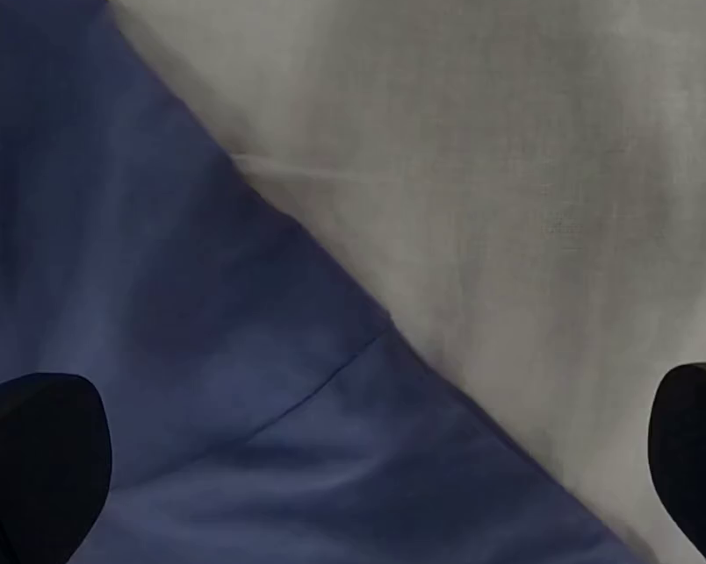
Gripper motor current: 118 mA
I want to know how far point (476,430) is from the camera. about 13.9 centimetres
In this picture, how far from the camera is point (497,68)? about 14.8 centimetres
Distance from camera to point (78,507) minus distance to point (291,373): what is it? about -6.2 centimetres
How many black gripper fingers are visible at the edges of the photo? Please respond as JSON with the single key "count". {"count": 2}
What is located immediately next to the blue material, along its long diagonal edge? A greyish-beige surface
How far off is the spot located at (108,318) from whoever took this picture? about 14.1 centimetres
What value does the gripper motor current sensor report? The gripper motor current sensor reports 118 mA.
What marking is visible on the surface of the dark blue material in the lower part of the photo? A thin, dark line resembling a seam or crease runs diagonally across it.
